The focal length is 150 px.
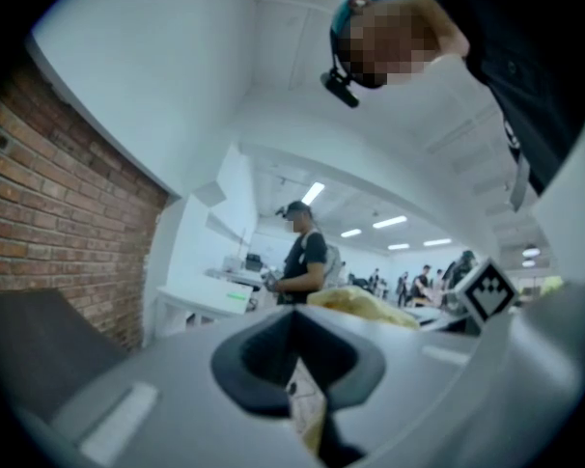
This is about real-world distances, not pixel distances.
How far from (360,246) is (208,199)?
5.243m

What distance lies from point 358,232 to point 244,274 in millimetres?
4235

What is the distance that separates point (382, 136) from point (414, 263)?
4.804 metres

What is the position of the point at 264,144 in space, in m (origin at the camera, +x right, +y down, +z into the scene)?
(-0.265, -0.842, 1.219)

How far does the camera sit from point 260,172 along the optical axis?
10.533 ft

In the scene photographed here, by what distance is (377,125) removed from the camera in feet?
5.295

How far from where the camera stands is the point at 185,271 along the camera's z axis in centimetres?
105.7

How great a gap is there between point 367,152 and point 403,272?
4.996 metres

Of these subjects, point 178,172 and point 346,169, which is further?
point 346,169

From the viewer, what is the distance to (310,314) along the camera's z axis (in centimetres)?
9.3

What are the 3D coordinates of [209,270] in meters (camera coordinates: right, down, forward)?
(-1.286, 0.572, 2.045)

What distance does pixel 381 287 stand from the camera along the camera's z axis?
4.824 meters

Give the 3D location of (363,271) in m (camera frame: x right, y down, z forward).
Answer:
(2.642, 1.402, 4.994)

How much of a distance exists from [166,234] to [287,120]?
5.101ft

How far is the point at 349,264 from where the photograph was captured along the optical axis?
4930 mm

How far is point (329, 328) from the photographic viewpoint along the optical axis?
73mm

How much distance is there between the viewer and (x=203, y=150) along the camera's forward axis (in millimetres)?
976

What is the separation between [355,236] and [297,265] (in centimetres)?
466.8

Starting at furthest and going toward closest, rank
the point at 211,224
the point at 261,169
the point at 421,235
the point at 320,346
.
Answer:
1. the point at 421,235
2. the point at 261,169
3. the point at 211,224
4. the point at 320,346

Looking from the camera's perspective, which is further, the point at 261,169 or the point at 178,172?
the point at 261,169

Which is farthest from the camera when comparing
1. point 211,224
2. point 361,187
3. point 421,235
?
point 421,235

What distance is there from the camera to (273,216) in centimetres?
540.7

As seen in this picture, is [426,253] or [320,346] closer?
[320,346]
